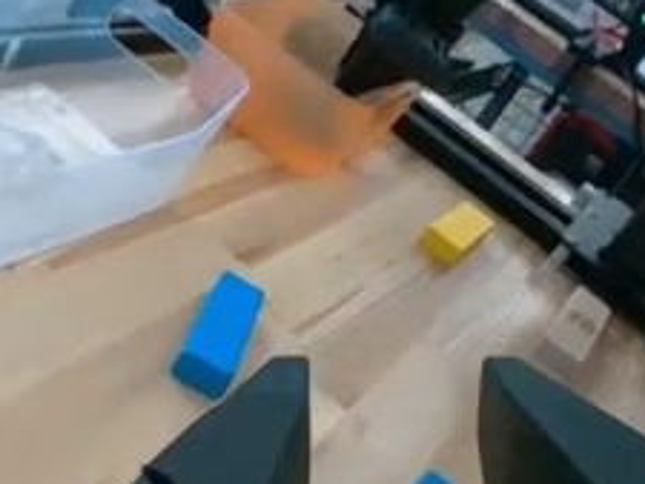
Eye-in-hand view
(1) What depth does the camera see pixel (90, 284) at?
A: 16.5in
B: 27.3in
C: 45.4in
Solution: A
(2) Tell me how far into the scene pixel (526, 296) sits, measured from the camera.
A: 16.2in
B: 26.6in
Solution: B
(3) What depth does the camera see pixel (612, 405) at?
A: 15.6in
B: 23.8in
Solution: B
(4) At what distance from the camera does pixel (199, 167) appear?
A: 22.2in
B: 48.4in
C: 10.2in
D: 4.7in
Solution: A
